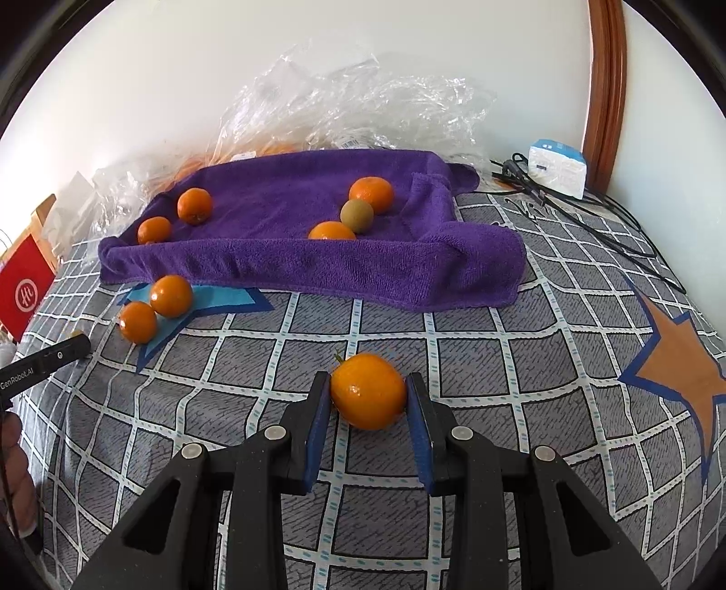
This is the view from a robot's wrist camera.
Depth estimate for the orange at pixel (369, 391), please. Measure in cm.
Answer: 9.9 cm.
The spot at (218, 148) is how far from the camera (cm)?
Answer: 36.1 cm.
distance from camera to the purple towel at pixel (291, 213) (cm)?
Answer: 25.1 cm.
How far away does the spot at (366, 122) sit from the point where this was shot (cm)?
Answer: 34.0 cm.
